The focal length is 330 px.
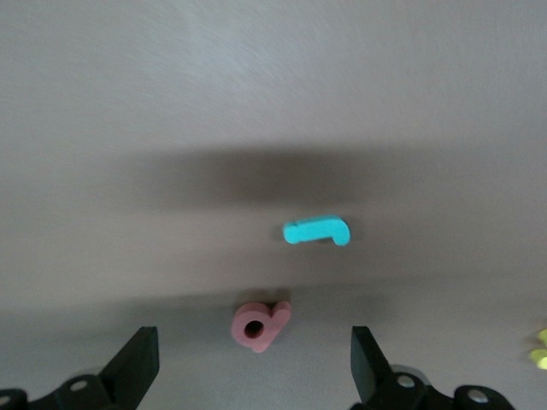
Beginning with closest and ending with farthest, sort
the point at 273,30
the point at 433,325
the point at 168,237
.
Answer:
1. the point at 273,30
2. the point at 168,237
3. the point at 433,325

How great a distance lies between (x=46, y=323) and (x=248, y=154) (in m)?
0.149

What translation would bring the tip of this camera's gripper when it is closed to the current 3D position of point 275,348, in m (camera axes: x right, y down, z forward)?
(0.010, 0.021, 0.032)

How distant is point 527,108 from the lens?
0.531ft

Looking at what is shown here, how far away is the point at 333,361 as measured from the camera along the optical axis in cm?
20.0

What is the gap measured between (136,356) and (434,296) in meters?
0.159

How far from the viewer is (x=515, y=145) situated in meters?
0.167

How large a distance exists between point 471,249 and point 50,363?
0.250 metres

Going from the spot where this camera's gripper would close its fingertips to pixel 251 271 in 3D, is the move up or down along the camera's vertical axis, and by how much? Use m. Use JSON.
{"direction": "up", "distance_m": 0.028}

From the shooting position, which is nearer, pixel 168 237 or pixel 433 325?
pixel 168 237

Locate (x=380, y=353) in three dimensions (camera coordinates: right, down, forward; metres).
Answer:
(0.039, 0.054, 0.123)

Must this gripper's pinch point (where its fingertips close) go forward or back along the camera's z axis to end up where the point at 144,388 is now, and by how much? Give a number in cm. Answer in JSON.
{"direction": "back", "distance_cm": 3.0}

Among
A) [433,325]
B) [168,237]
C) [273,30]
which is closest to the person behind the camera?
[273,30]

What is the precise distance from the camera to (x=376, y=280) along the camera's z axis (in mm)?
186

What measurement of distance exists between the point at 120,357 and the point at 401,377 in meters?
0.099

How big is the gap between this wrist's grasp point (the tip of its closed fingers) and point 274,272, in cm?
3.4

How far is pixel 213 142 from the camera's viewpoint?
0.161 metres

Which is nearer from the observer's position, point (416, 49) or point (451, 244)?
point (416, 49)

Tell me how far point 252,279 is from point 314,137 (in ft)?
0.272

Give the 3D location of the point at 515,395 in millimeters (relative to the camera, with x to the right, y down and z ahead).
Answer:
(155, 121, 214)

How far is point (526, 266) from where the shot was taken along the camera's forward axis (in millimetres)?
187

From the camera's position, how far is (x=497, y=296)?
0.629 ft

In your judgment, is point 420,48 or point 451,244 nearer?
point 420,48

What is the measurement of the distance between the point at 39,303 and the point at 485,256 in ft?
0.819

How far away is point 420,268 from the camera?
0.605 ft

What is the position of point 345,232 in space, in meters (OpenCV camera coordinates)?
(0.036, 0.012, 0.169)

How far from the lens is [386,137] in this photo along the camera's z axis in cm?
16.3
